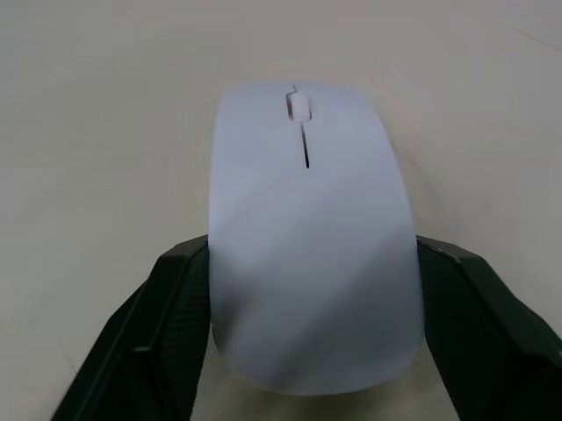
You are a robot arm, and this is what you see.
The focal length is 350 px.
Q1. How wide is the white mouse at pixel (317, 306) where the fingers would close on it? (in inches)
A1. 2.0 inches.

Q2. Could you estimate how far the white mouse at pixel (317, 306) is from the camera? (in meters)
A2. 0.080 meters.

